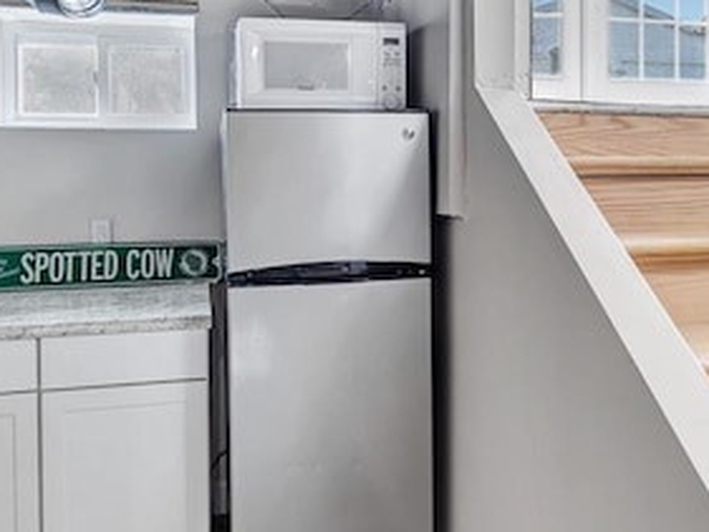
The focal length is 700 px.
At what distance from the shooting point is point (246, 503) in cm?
212

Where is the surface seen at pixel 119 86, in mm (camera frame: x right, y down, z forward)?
(-936, -724, 2764)

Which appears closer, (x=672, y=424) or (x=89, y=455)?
(x=672, y=424)

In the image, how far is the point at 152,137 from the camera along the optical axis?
2784 millimetres

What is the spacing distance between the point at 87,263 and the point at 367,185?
129cm

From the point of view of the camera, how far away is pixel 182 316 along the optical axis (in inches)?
86.3

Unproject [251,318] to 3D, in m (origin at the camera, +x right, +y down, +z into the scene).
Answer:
(-0.29, 0.14, 2.05)

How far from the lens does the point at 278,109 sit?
2081mm

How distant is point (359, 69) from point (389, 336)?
0.83 meters

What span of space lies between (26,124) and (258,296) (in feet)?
4.36

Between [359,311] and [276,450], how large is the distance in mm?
464

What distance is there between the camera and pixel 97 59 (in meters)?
2.74

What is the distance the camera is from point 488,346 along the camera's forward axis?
190 cm

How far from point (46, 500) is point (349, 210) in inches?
47.8

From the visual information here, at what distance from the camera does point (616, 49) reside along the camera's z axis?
304 cm

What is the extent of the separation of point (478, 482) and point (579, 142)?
3.30 feet

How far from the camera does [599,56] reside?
119 inches

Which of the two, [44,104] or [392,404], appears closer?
[392,404]

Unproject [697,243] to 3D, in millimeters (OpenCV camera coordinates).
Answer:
(779, -57, 1580)

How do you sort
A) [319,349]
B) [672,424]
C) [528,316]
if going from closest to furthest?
[672,424] → [528,316] → [319,349]

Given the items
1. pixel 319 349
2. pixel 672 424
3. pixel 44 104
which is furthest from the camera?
pixel 44 104

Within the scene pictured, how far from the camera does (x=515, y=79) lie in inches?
72.8

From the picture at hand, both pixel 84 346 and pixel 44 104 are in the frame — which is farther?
pixel 44 104
